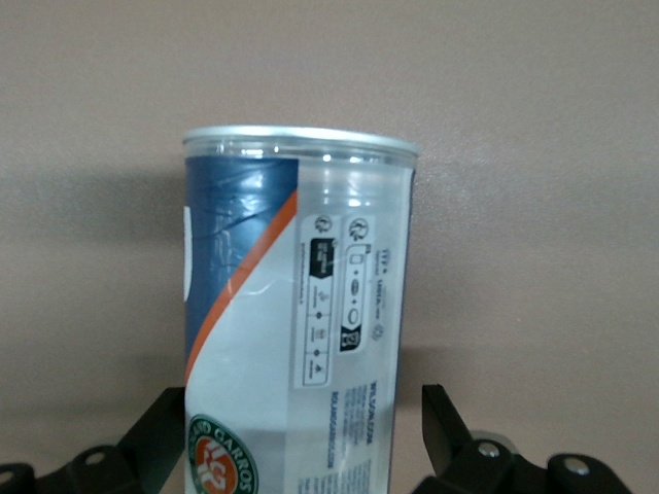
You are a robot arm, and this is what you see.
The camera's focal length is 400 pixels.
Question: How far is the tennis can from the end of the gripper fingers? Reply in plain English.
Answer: Distance is 7.5 centimeters.

